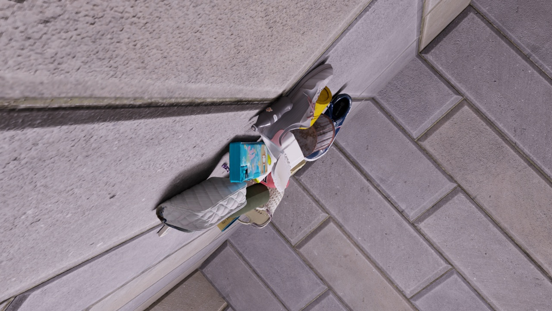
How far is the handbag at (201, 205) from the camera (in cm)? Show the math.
Edges: (165, 225), (245, 183)
Actual span ≈ 21.0 cm
Span in the image = √((245 - 165)² + (225 - 183)²) = 90 px
Focal length ≈ 400 px
Depth = focal length · actual span / span in the image = 400 · 21.0 / 90 = 93.3 cm
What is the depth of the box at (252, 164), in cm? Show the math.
Edges: (228, 163), (270, 163)
Actual span ≈ 10.6 cm
Span in the image = 270 - 228 = 42 px
Depth = focal length · actual span / span in the image = 400 · 10.6 / 42 = 101.0 cm
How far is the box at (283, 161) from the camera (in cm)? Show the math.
Edges: (264, 134), (279, 191)
Actual span ≈ 15.2 cm
Span in the image = √((279 - 264)² + (191 - 134)²) = 59 px
Depth = focal length · actual span / span in the image = 400 · 15.2 / 59 = 103.1 cm
